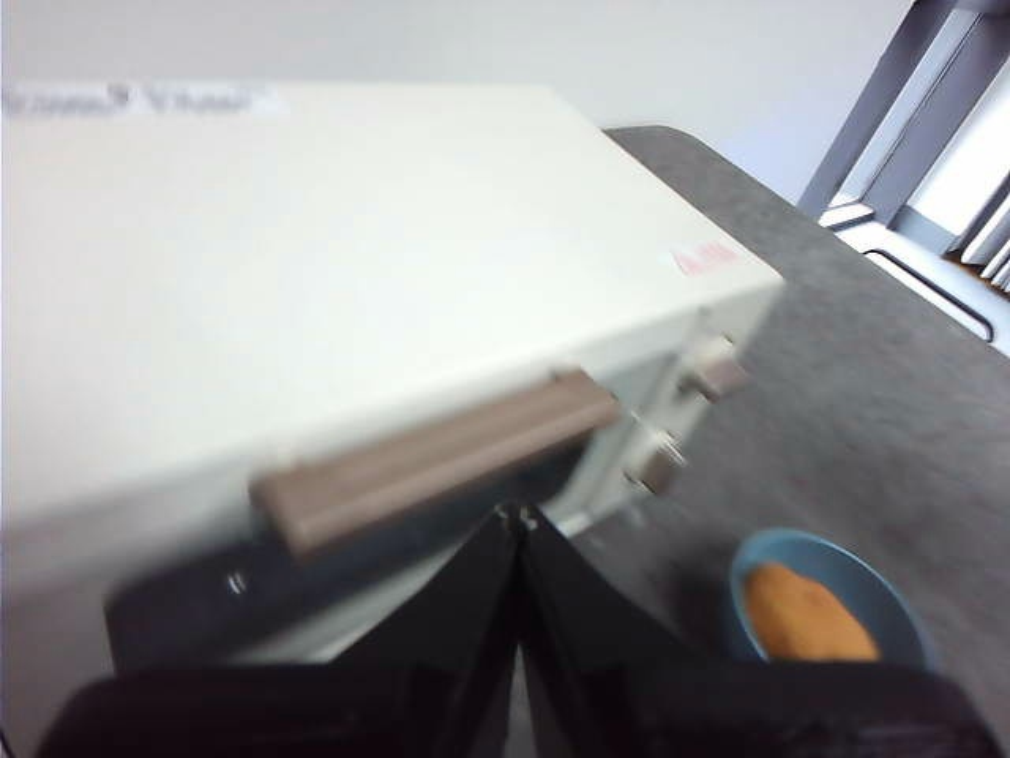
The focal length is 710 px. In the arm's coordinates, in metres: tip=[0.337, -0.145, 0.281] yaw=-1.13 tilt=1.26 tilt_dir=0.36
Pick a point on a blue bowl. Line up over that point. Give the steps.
Blue bowl: pixel (811, 556)
Spot straight below the gripper: (448, 729)
Error right in the image ≈ 0.249 m
Error up in the image ≈ 0.210 m
Image right, in the arm's axes = (cos(yaw), sin(yaw)) = (cos(-1.13), sin(-1.13)) = (0.427, -0.904)
Image up, in the arm's axes = (-sin(yaw), cos(yaw)) = (0.904, 0.427)
Move = error right × image right + error up × image up = 0.249 × (0.427, -0.904) + 0.210 × (0.904, 0.427) = (0.296, -0.135) m
Target = tip + move = (0.337, -0.145) + (0.296, -0.135) = (0.633, -0.280) m
Distance to move = √(0.296² + (-0.135)²) = 0.325 m
Lined up to begin with (within 0.02 m)? 0.325 ≥ 0.02, so no
